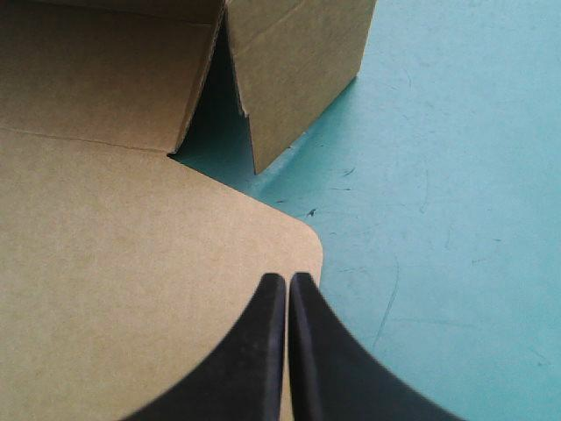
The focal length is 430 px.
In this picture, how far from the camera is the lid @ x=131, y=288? 0.220 meters
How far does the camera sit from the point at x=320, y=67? 0.219 meters
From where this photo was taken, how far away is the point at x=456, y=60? 0.276 meters
